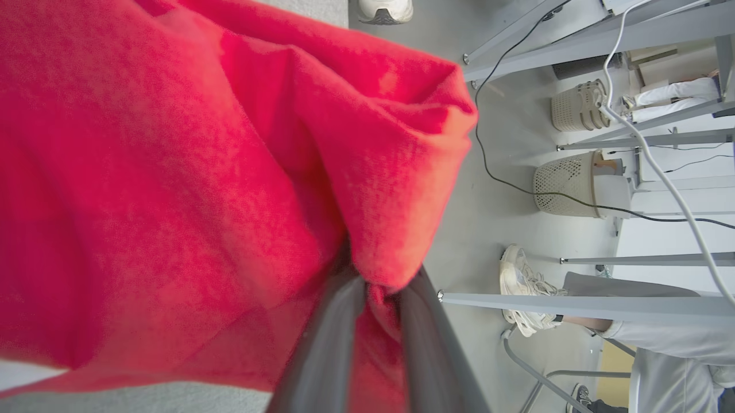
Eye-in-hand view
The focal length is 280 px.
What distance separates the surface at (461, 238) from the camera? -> Approx. 93.6 cm
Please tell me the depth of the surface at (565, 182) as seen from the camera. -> Approx. 121.1 cm
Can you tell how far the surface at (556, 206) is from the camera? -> Approx. 127.8 cm
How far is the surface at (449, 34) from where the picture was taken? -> Approx. 99.1 cm
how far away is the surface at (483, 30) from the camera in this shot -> Approx. 111.6 cm
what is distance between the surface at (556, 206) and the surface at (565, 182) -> Approx. 12.5 cm
